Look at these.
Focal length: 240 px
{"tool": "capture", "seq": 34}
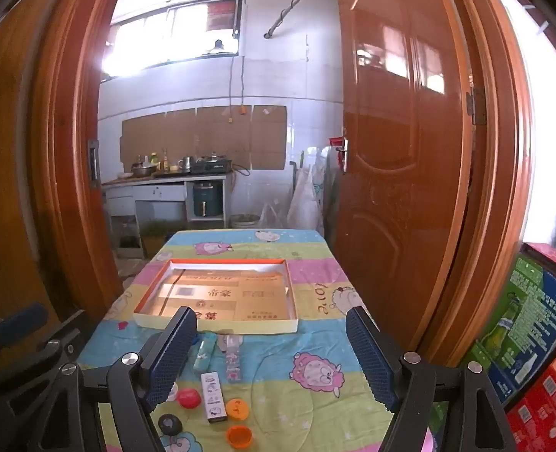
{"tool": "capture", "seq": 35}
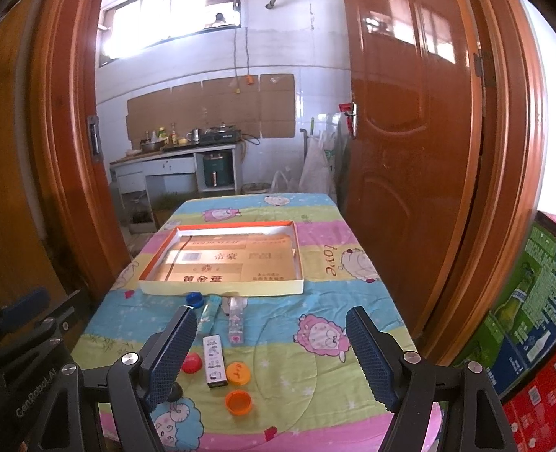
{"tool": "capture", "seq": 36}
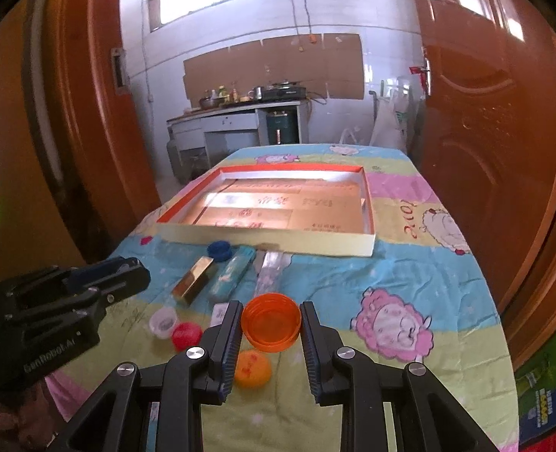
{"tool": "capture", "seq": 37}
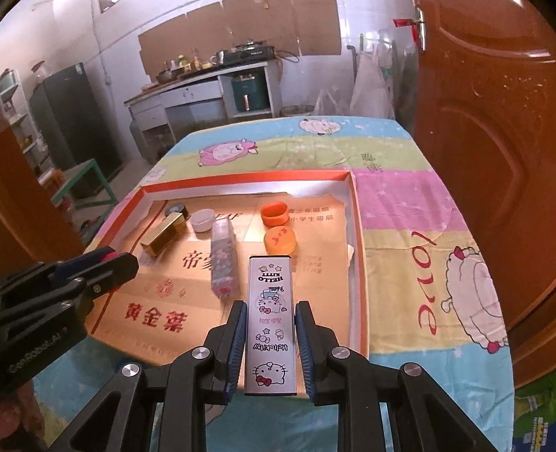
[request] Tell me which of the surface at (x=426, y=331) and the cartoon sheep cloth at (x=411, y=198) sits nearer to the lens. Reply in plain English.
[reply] Should be the surface at (x=426, y=331).
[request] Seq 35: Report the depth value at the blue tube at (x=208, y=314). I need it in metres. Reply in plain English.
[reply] It's 0.34 m away.
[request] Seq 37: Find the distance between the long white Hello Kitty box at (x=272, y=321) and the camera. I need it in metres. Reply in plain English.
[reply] Roughly 0.11 m.
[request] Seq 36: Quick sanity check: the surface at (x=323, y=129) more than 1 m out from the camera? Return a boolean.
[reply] True
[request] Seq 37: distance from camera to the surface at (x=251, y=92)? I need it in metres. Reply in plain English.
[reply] Roughly 1.49 m.
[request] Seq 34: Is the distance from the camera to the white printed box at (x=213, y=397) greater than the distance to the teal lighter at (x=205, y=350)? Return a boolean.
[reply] False
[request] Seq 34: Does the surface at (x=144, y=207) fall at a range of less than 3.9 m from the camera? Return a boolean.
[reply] True
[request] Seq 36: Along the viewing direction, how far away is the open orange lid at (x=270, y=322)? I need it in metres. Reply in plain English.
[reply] Close to 0.10 m.
